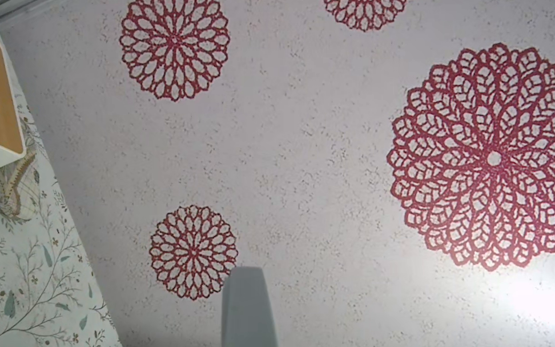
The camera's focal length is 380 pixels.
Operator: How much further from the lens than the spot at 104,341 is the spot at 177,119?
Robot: 132 mm
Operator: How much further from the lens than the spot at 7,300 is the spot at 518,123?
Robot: 316 mm
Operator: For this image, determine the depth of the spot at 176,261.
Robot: 722 mm
